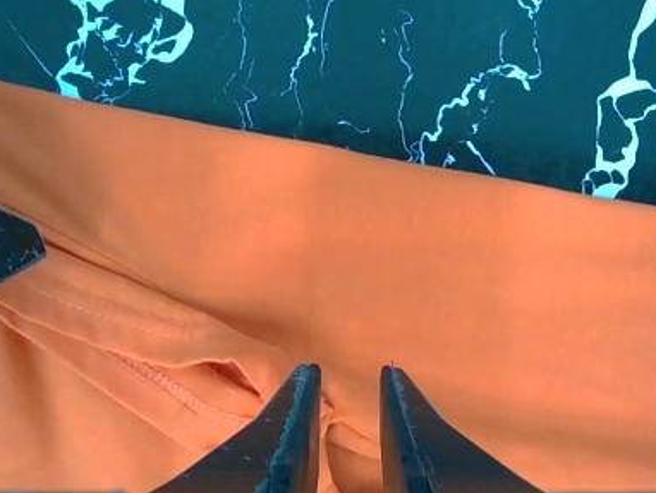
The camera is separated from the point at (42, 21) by 30.1cm.
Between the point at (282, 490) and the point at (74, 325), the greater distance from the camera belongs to the point at (74, 325).
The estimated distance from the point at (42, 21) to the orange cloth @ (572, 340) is 25.9cm.
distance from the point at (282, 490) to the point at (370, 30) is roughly 23.2cm
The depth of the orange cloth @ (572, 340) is 25.1cm.
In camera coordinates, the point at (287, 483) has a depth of 8.3cm.
